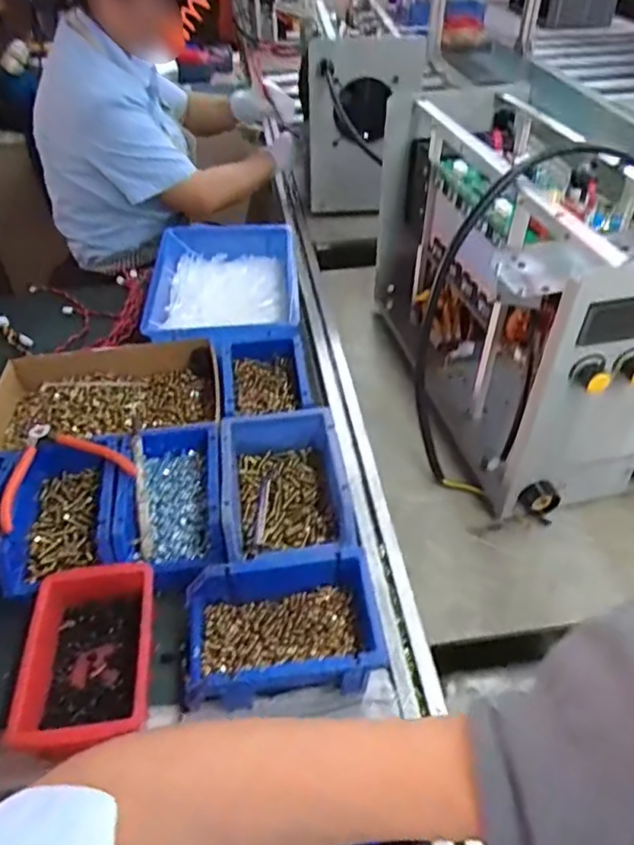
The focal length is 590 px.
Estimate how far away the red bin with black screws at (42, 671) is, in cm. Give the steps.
Edges: (108, 564), (66, 757)
Physical span ≈ 16.7 cm
Span in the image = √((108 - 66)² + (757 - 564)²) = 198 px
Depth = focal length × physical span / span in the image = 590 × 16.7 / 198 = 49.8 cm
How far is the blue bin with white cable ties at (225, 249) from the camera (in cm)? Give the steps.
Edges: (149, 284), (297, 284)
Physical span ≈ 22.8 cm
Span in the image = 297 - 149 = 148 px
Depth = focal length × physical span / span in the image = 590 × 22.8 / 148 = 90.9 cm
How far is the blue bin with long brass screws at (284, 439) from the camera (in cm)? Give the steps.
Edges: (225, 419), (245, 560)
Physical span ≈ 14.6 cm
Span in the image = √((245 - 225)² + (560 - 419)²) = 142 px
Depth = focal length × physical span / span in the image = 590 × 14.6 / 142 = 60.7 cm
